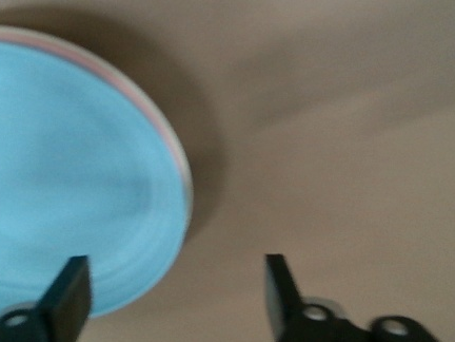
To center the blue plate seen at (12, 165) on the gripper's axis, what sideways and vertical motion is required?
left 4.1 in / up 0.9 in

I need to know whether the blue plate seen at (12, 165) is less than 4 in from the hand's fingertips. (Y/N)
N

